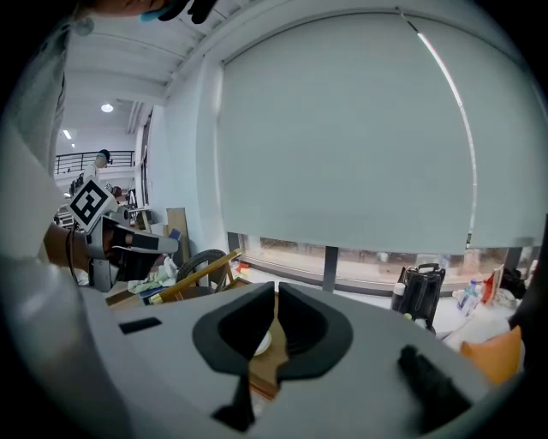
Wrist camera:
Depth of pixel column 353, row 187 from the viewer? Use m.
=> 0.582
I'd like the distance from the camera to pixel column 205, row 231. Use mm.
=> 1003
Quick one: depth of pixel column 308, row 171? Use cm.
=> 67.7
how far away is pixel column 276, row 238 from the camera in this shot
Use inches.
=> 33.9
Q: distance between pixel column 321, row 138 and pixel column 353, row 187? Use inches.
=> 12.2
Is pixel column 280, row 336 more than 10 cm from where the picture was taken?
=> Yep.
